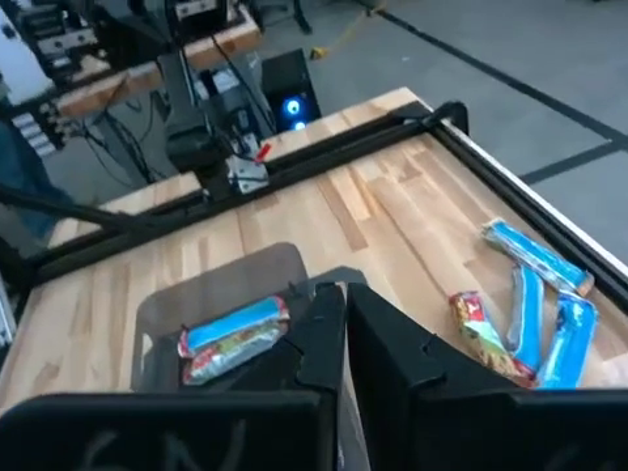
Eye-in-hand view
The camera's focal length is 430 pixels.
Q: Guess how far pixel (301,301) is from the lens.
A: About 52.0 cm
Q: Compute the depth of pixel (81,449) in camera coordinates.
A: About 3.5 cm
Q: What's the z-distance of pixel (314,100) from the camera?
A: About 200.6 cm
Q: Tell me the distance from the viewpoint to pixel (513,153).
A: About 193.6 cm
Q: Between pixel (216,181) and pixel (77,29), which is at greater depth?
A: Pixel (216,181)
